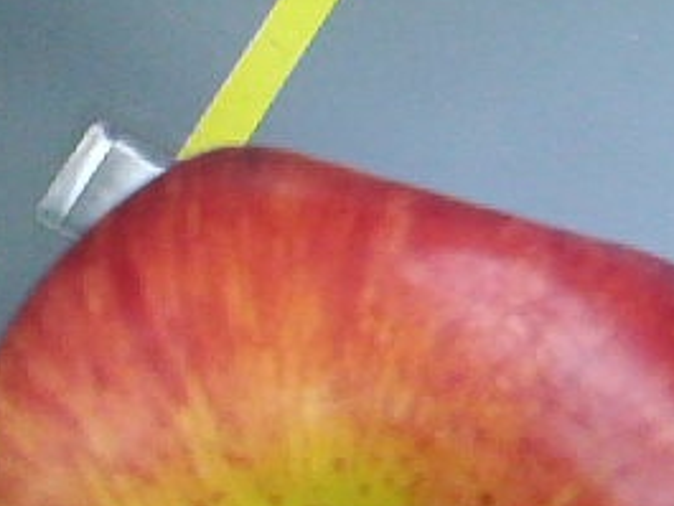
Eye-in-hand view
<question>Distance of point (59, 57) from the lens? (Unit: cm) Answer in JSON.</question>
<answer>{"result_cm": 128.5}</answer>
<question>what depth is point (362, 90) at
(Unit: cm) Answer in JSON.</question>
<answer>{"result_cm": 120.9}</answer>
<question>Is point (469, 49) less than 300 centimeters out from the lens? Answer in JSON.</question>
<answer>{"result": true}</answer>
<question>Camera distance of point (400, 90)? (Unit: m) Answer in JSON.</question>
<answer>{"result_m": 1.201}</answer>
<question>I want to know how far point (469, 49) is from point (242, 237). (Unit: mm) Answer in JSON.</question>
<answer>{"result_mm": 1133}</answer>
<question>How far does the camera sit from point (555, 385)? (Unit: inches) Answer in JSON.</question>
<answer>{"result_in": 3.5}</answer>
